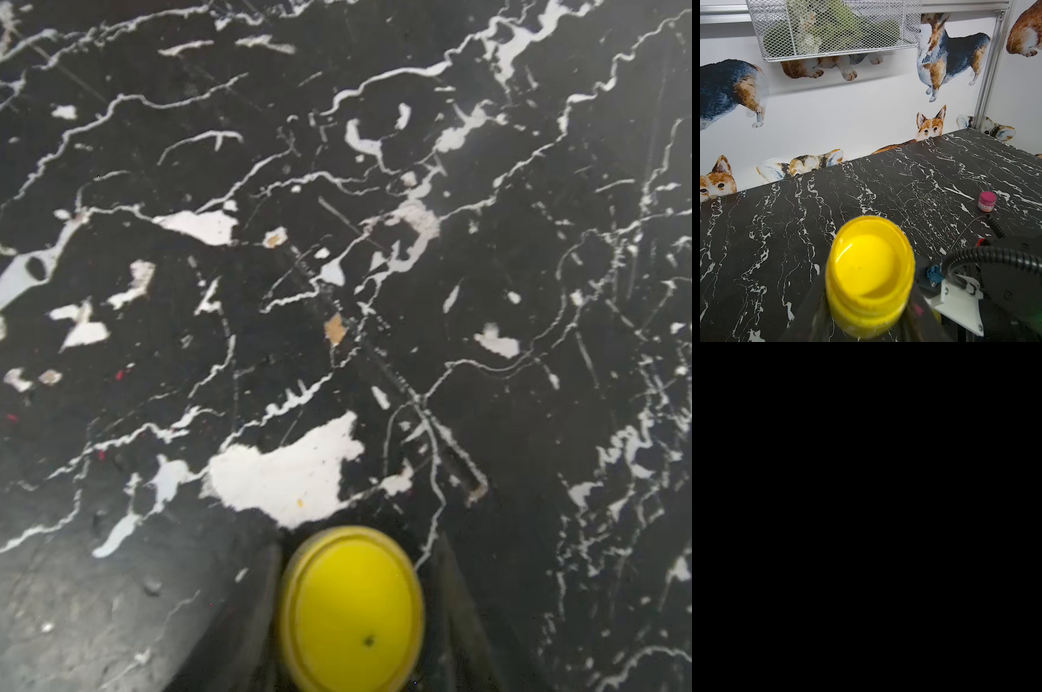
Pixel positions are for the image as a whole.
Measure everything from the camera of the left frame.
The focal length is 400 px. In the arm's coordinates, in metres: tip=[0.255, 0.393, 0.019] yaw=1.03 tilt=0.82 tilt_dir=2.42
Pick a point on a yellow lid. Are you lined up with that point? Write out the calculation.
Yellow lid: at (352, 610)
Spot straight below the gripper: (365, 569)
Offset right in the picture: about -0.004 m
Offset up in the picture: about -0.006 m
Picture right, in the arm's axes = (cos(yaw), sin(yaw)) = (cos(1.03), sin(1.03)) = (0.515, 0.857)
Picture up, in the arm's axes = (-sin(yaw), cos(yaw)) = (-0.857, 0.515)
Move = offset right * picture right + offset up * picture up = -0.004 * (0.515, 0.857) + (-0.006) * (-0.857, 0.515) = (0.003, -0.007) m
Goal = tip + move = (0.255, 0.393) + (0.003, -0.007) = (0.258, 0.386) m
Distance to move = sqrt(0.003^2 + (-0.007)^2) = 0.008 m
Lined up (within 0.02 m)? 0.008 < 0.02, so yes
